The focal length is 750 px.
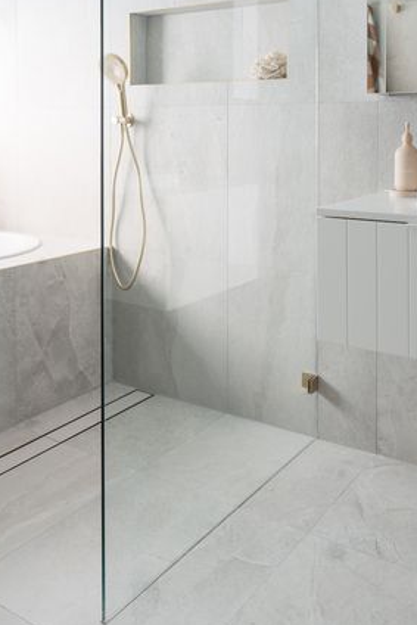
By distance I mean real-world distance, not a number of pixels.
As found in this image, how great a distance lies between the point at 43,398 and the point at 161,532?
123cm

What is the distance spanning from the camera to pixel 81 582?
1955 millimetres

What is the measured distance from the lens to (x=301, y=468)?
2.56 metres

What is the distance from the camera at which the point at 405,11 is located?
2229 mm

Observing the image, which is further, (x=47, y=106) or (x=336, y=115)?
(x=47, y=106)

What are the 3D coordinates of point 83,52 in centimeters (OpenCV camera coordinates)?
(-57, -118, 335)

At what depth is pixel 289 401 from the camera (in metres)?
2.59

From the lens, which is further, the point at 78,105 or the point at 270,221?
the point at 78,105

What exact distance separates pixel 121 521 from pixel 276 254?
976 millimetres

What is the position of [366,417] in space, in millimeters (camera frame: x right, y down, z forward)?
(561, 373, 2656)

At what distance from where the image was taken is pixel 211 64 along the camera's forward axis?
1.99 metres

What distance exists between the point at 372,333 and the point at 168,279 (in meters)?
0.57

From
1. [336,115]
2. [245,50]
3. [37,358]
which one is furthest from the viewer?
[37,358]

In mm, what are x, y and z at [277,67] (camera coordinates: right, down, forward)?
(214, -761, 2269)

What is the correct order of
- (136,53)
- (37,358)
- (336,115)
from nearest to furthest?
(136,53) → (336,115) → (37,358)

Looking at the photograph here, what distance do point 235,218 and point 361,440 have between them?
3.32 ft

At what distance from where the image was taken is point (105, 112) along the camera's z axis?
5.51 feet

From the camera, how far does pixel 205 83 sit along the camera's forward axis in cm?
198

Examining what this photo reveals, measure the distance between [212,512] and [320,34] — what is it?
1.59 metres

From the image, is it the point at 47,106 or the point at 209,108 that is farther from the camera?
the point at 47,106

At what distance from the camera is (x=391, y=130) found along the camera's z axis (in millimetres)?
2409

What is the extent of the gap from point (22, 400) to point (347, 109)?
1.66 m

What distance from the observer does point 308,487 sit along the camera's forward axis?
2433 mm
